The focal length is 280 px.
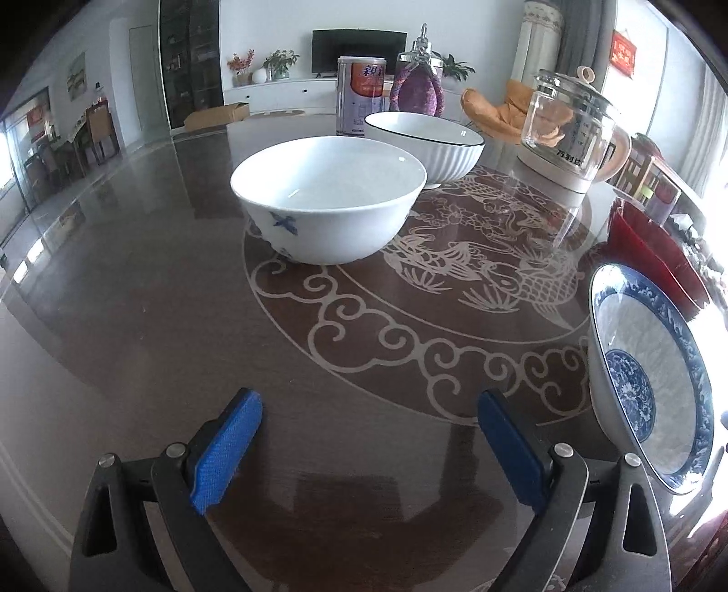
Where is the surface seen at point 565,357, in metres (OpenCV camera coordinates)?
(0.124, 0.028, 0.143)

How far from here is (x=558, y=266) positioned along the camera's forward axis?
0.198 meters

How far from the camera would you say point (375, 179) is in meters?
0.176

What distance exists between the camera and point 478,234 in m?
0.210

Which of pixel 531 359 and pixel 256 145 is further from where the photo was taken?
pixel 256 145

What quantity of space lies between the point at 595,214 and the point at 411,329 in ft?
1.249

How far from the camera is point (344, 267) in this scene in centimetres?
17.4

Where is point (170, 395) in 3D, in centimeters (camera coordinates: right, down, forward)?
(-10.1, 4.2, 11.2)

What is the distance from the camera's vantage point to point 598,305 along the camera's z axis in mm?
116

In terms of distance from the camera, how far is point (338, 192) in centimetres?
18.3

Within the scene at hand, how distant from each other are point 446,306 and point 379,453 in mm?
92

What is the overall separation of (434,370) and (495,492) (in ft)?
0.223

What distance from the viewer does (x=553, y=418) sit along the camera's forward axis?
0.118 m

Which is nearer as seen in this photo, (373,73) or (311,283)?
(311,283)

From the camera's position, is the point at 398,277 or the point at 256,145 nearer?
the point at 398,277

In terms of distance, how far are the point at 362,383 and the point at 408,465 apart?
0.142 feet

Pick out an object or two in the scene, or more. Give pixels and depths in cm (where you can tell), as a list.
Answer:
- blue-rimmed white porcelain plate [655, 378]
- glossy dark round worktop [136, 319]: 13.6 cm

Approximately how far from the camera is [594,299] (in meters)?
0.111
